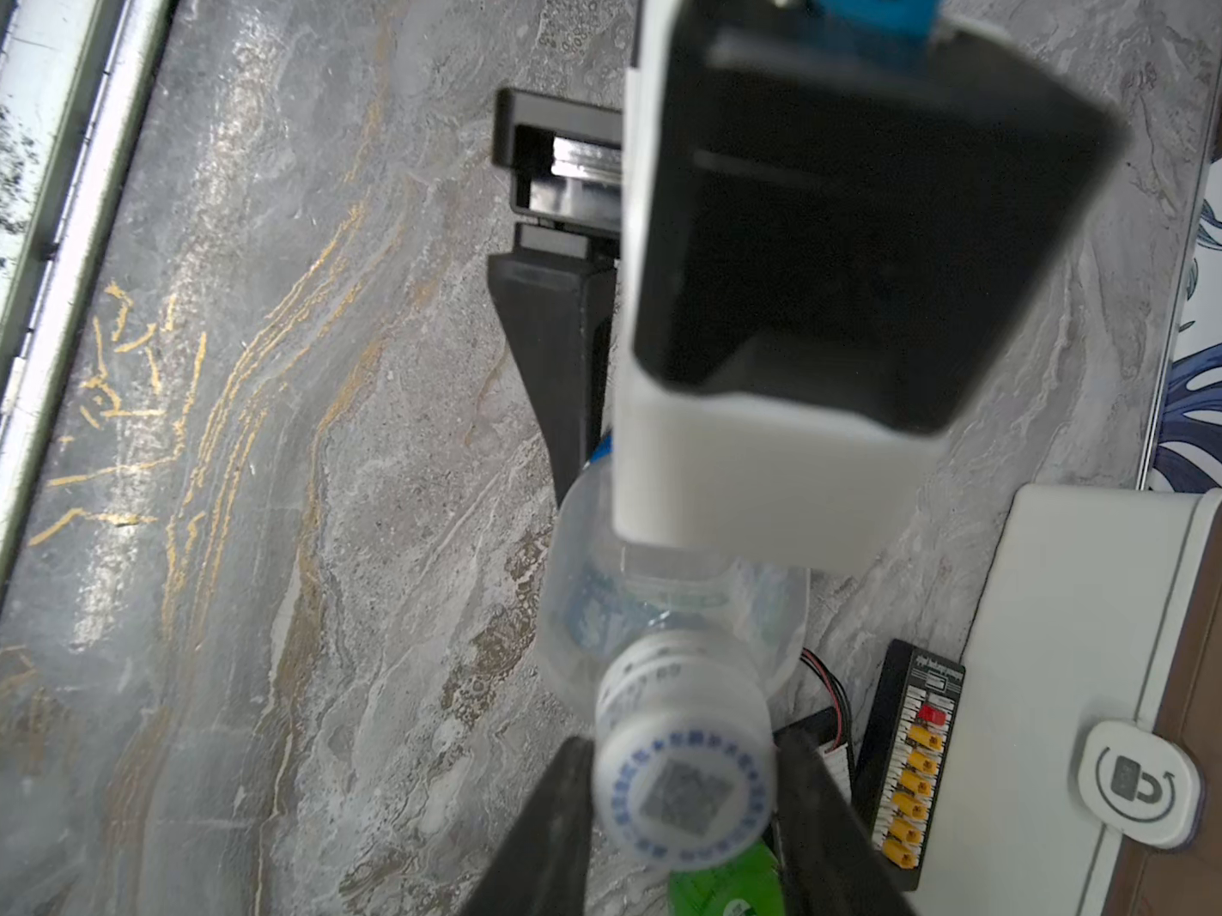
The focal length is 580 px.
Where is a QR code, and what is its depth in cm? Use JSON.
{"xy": [684, 797], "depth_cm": 8.2}
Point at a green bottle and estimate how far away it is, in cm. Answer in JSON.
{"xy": [725, 900], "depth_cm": 30.6}
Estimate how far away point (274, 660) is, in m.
0.263
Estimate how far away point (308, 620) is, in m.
0.267
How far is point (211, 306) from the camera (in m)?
0.247
